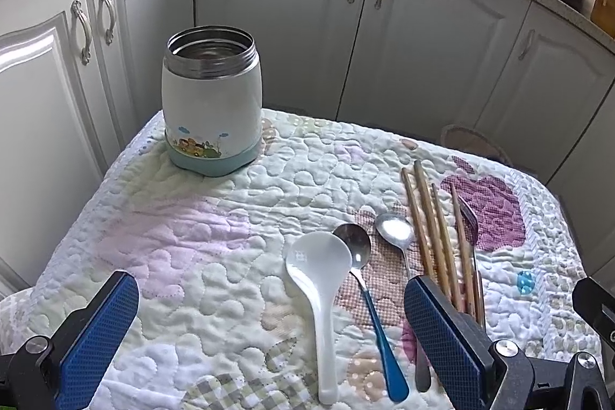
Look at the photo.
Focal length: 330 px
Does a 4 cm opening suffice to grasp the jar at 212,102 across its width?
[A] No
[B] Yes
A
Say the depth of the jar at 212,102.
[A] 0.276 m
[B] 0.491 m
A
